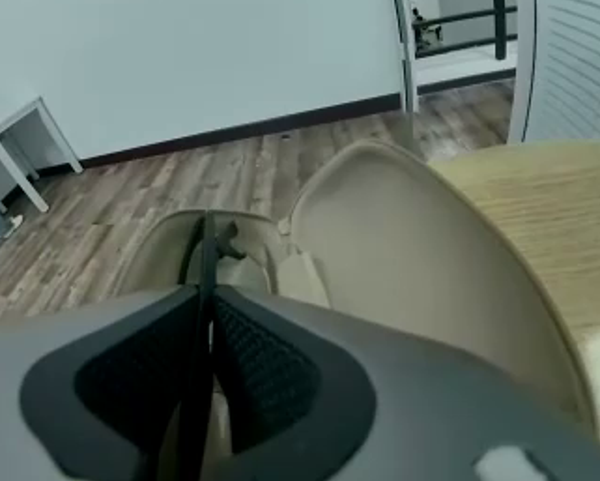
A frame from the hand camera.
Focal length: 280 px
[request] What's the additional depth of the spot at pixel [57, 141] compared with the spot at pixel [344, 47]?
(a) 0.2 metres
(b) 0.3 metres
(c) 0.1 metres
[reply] b
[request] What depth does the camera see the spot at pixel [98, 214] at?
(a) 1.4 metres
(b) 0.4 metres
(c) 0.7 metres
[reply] a
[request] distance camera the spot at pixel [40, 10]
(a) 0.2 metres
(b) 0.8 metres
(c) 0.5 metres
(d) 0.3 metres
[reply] b
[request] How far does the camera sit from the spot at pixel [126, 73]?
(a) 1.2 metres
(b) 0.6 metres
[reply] a
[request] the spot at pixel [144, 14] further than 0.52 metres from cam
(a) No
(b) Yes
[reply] b
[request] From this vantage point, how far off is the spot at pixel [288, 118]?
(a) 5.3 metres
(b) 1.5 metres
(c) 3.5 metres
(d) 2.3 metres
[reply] b
